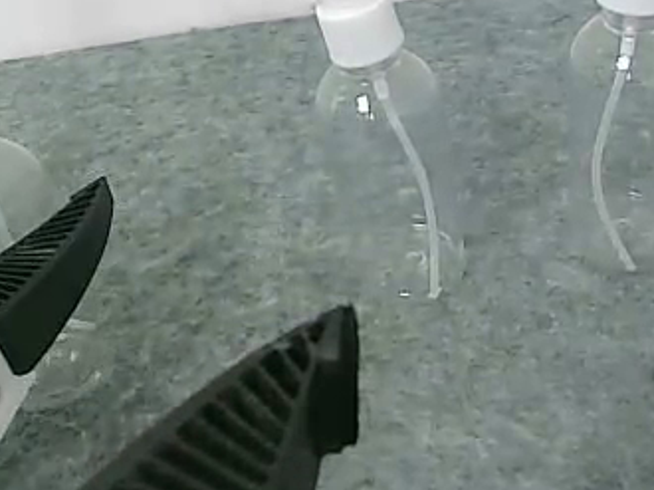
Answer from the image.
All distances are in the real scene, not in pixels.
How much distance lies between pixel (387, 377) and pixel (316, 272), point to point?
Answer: The straight-line distance between pixel (387, 377) and pixel (316, 272) is 5.1 cm.
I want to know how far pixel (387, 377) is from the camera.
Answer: Pixel (387, 377) appears at a camera distance of 29.0 cm.
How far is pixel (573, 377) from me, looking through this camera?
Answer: The estimated depth of pixel (573, 377) from the camera is 27.4 cm.
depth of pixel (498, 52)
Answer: Pixel (498, 52) appears at a camera distance of 37.0 cm.
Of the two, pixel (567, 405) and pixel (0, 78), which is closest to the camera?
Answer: Out of pixel (567, 405) and pixel (0, 78), closest to the camera is pixel (567, 405).
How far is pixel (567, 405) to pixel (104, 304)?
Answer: The estimated distance from pixel (104, 304) to pixel (567, 405) is 17.3 cm.
